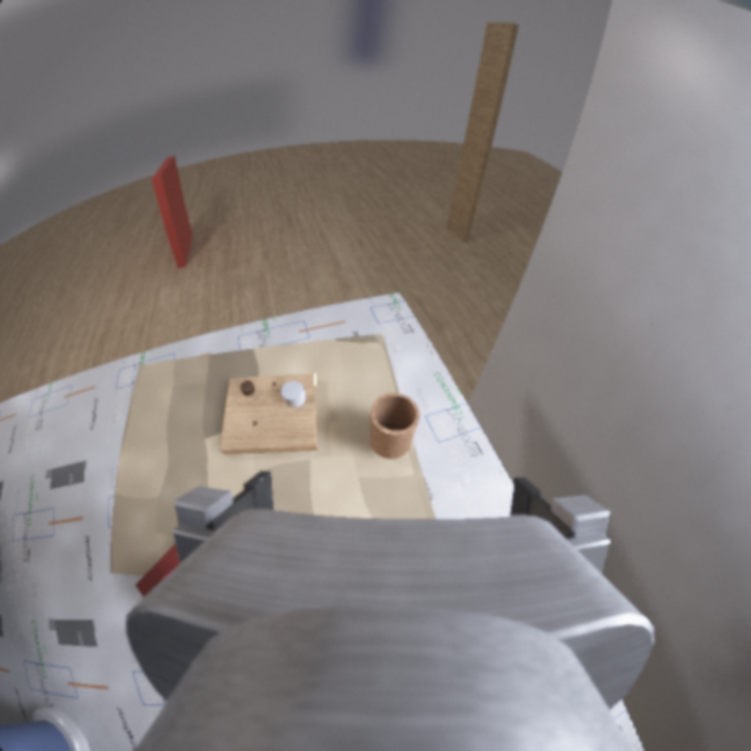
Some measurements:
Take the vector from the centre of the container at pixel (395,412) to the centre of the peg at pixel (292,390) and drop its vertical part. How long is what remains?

Approximately 121 millimeters.

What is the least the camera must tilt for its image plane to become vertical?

Approximately 52 degrees.

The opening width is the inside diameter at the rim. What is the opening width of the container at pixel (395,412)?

Approximately 41 millimeters.

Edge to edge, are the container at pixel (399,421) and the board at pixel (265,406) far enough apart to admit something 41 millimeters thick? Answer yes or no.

Yes.

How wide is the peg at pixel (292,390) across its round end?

Approximately 25 millimeters.

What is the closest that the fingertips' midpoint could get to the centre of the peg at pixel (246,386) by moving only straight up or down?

Approximately 240 millimeters.

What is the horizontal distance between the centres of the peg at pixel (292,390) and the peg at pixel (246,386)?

Approximately 60 millimeters.

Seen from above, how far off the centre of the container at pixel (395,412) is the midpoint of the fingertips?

Approximately 133 millimeters.

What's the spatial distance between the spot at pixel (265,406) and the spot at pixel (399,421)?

Approximately 156 millimeters.

